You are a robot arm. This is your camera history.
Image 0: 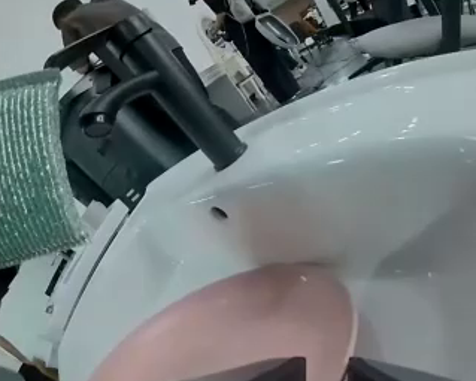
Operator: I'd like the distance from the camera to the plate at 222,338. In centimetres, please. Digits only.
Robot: 19.0
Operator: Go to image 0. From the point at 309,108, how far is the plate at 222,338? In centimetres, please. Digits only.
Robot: 23.4
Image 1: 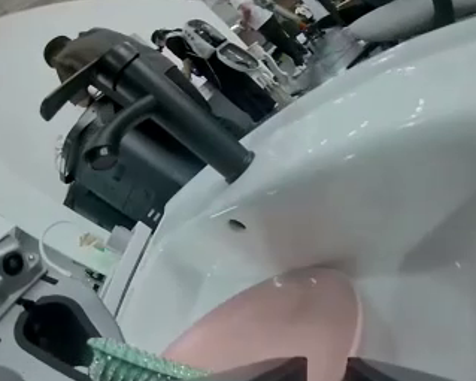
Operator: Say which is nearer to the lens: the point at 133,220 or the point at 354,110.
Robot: point at 354,110
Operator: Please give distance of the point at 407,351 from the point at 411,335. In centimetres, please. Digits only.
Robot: 1.3
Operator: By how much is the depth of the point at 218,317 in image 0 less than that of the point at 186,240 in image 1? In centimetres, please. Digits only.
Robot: 14.2
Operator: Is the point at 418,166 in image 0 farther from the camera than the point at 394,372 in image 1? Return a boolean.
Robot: True
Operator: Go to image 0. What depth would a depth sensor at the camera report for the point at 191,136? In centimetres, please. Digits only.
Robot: 25.0
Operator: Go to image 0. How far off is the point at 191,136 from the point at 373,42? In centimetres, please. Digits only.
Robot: 53.0
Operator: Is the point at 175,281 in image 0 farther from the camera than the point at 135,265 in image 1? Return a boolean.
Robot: False
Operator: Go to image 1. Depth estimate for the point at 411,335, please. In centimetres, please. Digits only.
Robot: 10.2
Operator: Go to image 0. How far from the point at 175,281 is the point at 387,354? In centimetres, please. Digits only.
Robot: 36.4
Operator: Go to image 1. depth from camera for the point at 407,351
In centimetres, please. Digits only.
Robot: 9.7
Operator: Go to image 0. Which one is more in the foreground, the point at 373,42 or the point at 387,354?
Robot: point at 387,354
